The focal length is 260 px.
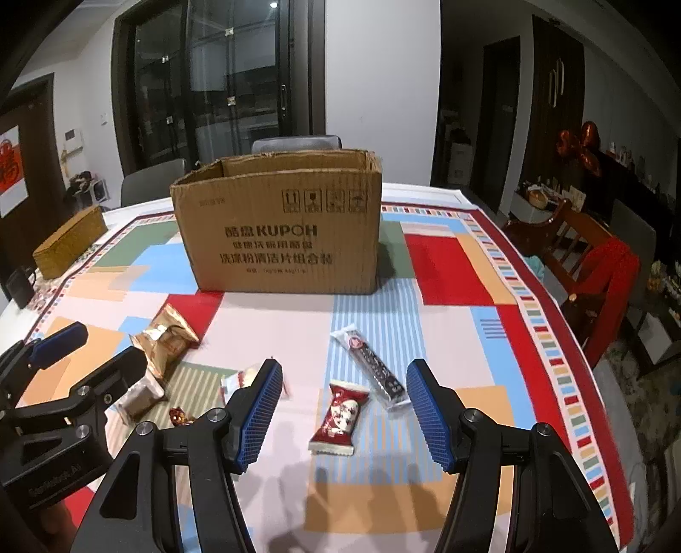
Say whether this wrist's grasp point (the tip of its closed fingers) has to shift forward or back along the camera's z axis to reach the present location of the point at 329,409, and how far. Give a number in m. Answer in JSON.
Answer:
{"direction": "forward", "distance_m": 0.062}

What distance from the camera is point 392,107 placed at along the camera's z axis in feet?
3.59

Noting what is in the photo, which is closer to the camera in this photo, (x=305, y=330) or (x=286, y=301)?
(x=305, y=330)

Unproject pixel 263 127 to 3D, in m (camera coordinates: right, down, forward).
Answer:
(-0.482, -0.986, 1.289)

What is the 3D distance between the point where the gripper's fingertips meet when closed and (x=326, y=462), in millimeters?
105

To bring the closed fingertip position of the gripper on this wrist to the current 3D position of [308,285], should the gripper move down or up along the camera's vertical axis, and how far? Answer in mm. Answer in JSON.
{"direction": "up", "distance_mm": 46}

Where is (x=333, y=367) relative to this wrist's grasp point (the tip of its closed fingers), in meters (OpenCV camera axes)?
(-0.011, 0.034, 0.113)

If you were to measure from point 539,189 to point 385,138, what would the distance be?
149.0cm

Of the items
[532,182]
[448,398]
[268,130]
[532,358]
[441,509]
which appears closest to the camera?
[448,398]

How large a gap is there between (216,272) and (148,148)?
198.6 centimetres

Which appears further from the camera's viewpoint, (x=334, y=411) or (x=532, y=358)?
(x=532, y=358)

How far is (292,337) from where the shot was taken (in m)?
0.27

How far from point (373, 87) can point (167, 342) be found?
139.4cm

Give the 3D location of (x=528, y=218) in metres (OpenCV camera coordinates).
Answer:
(1.553, -0.630, 1.753)

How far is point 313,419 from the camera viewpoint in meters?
0.20

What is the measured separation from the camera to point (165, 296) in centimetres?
31.7

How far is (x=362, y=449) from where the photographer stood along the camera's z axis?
0.18 m

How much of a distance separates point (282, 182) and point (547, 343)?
13.83 inches

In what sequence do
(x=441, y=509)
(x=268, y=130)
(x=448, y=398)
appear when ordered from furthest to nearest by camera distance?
(x=268, y=130), (x=441, y=509), (x=448, y=398)

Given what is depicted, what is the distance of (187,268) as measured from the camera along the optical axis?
1.212 feet

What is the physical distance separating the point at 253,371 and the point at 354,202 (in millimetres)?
184

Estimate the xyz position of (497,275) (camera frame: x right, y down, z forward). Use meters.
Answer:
(0.237, -0.027, 0.357)

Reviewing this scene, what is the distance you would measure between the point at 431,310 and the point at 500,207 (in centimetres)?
270.7

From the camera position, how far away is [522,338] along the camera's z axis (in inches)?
10.20

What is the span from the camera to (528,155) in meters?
1.70

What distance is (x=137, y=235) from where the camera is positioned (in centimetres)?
49.5

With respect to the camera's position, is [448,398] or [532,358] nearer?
[448,398]
